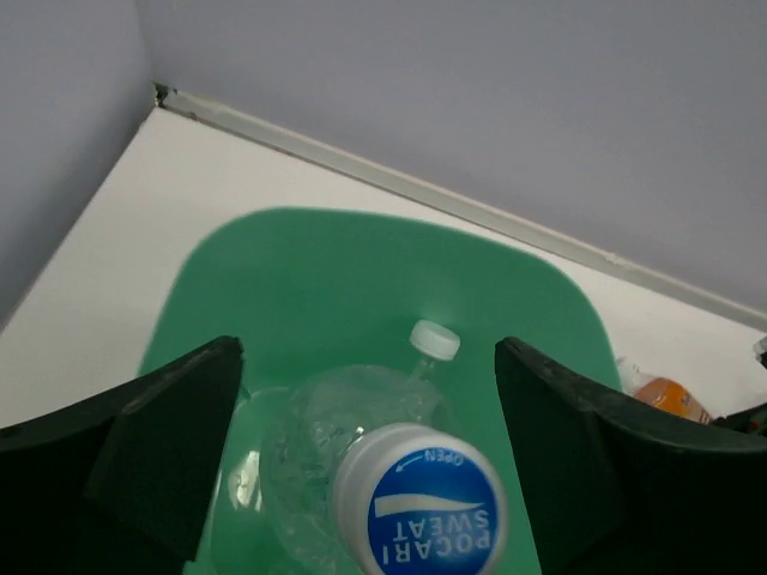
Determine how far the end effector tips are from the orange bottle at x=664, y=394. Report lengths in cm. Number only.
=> 44.9
